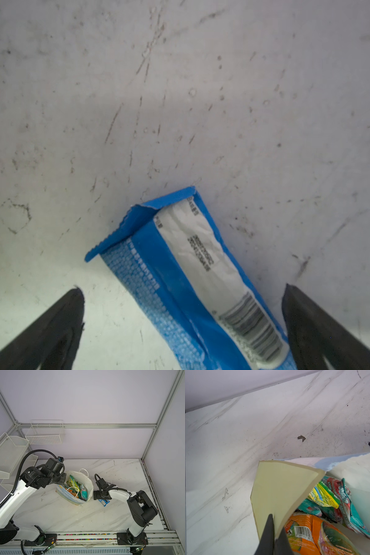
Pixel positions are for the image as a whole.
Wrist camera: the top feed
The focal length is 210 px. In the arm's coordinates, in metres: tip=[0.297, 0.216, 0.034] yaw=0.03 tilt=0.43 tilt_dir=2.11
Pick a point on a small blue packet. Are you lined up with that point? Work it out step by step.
Small blue packet: at (195, 272)
Spot straight below the gripper: (178, 294)
Gap right in the image ~ 0.008 m
Gap up in the image ~ 0.012 m
Image right, in the arm's axes = (cos(yaw), sin(yaw)) = (cos(0.03), sin(0.03)) = (1.000, 0.030)
Image up, in the arm's axes = (-sin(yaw), cos(yaw)) = (-0.030, 1.000)
Move = gap right * image right + gap up * image up = 0.008 * (1.000, 0.030) + 0.012 * (-0.030, 1.000) = (0.008, 0.012) m
New position = tip + move = (0.297, 0.216) + (0.008, 0.012) = (0.305, 0.228) m
Distance to move = sqrt(0.008**2 + 0.012**2) = 0.014 m
Lined up (within 0.02 m)? 0.014 < 0.02, so yes
